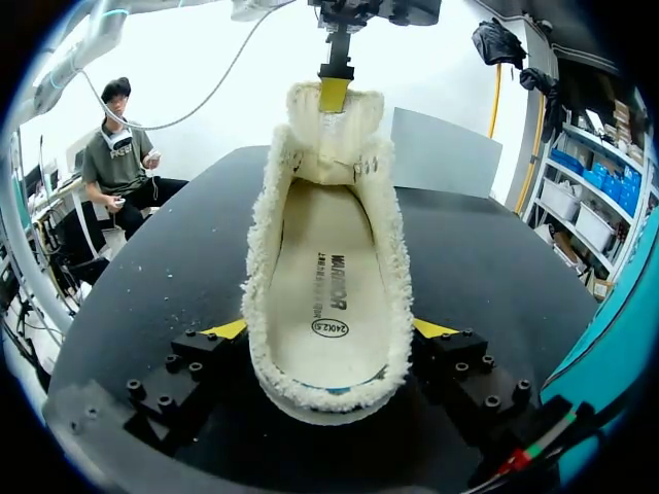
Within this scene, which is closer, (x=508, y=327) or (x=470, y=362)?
(x=470, y=362)

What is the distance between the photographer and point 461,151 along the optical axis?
337mm

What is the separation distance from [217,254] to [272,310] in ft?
0.354

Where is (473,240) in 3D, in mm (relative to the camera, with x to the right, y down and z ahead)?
(182, -6, 236)

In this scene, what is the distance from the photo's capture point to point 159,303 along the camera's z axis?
118 mm

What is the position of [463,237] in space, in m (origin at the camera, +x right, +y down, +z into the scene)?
(0.168, -0.010, 0.238)

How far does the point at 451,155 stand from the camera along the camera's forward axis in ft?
1.120

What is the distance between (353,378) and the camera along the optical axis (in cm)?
6.9

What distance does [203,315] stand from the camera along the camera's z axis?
11.9 cm

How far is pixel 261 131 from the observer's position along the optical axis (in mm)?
1289

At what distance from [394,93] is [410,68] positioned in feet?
0.829

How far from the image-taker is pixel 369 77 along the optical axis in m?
1.144

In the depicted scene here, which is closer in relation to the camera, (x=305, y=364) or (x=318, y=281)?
(x=305, y=364)

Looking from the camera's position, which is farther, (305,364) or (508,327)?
(508,327)

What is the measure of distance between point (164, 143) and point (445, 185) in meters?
1.840

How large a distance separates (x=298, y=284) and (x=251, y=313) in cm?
4.0

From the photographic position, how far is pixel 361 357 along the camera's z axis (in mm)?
78

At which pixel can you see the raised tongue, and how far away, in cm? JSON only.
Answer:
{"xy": [332, 129], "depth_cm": 14.5}
